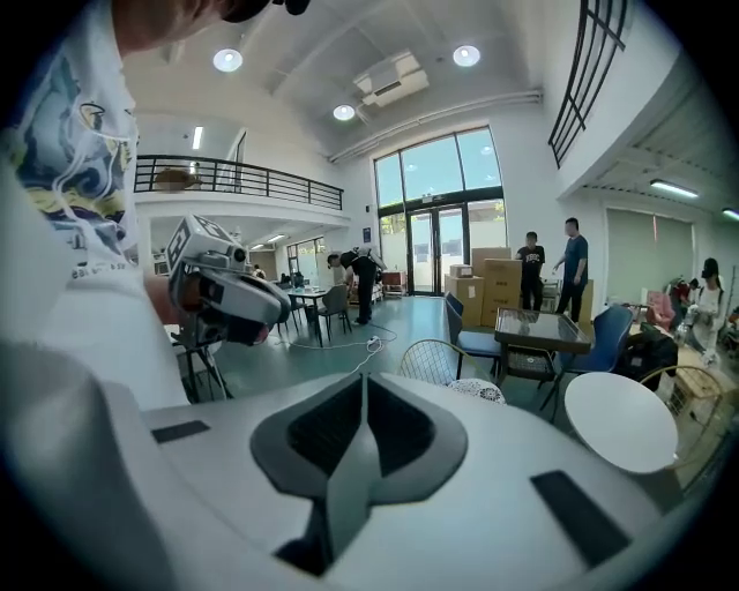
Where in the image do you see a chair, and how far from the camera (in feet)?
(445, 364), 5.9 feet

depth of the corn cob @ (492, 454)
I don't see the corn cob anywhere in the frame.

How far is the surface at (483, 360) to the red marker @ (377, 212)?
I can't answer that: there isn't a red marker in the photo.

